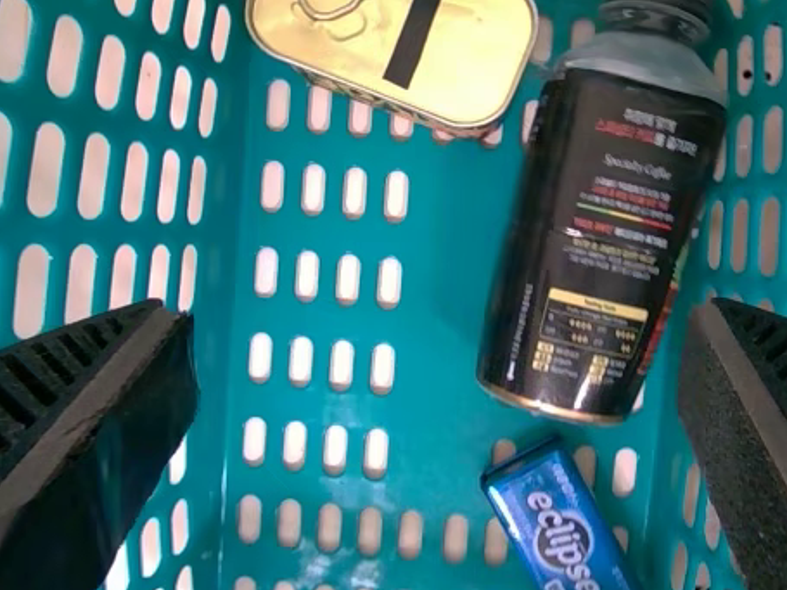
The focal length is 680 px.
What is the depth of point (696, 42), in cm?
24.4
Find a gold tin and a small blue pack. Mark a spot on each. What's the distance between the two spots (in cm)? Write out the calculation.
Gold tin: at (320, 19), depth ≈ 24.1 cm
Small blue pack: at (566, 542), depth ≈ 27.3 cm
Difference across the image ≈ 22.1 cm
Depth difference = 27.3 − 24.1 = 3.2 cm
Total distance = √(difference across the image² + depth difference²) = √(22.1² + 3.2²) = 22.3 cm
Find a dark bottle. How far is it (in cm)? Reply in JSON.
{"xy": [606, 201], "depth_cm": 22.4}
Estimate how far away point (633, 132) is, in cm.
22.3
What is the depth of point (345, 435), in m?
0.295
